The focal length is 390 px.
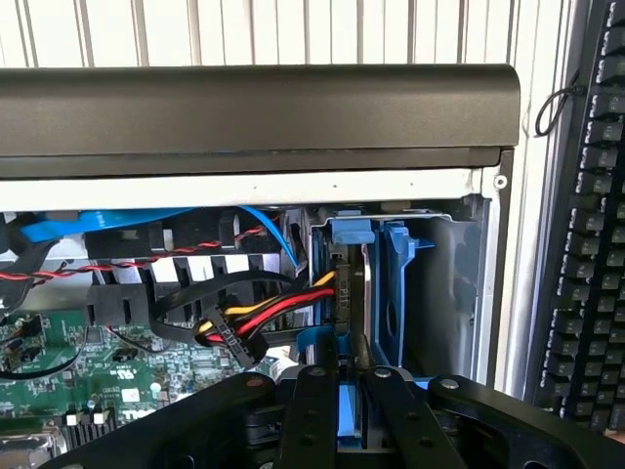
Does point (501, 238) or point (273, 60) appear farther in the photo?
point (273, 60)

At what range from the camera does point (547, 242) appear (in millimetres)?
332

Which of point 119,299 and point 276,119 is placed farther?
point 119,299

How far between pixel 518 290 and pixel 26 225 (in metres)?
0.359

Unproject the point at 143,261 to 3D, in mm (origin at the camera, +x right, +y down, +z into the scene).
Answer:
(-93, 13, 212)

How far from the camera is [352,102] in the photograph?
0.437 feet

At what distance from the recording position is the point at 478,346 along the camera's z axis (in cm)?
16.0

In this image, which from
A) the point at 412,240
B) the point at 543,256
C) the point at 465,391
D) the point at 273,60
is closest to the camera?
the point at 465,391

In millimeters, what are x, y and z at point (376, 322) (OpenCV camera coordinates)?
(35, 45, 207)

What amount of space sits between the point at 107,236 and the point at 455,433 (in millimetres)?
190

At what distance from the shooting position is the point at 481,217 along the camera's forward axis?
153 mm

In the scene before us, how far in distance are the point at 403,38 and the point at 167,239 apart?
0.761 ft

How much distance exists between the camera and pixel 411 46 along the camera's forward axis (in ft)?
0.968

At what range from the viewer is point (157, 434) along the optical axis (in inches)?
3.14

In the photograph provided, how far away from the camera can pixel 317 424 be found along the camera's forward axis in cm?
8.1

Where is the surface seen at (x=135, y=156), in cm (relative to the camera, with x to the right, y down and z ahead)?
(-6.1, -2.8, 13.3)

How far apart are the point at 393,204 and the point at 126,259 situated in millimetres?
150

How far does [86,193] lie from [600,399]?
1.360 feet

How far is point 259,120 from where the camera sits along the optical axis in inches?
5.20

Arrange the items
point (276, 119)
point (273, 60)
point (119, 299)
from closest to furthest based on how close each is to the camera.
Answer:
1. point (276, 119)
2. point (119, 299)
3. point (273, 60)

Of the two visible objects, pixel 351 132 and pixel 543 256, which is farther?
pixel 543 256

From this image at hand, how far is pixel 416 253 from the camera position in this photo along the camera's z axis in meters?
0.220

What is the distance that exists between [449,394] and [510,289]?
0.923 feet
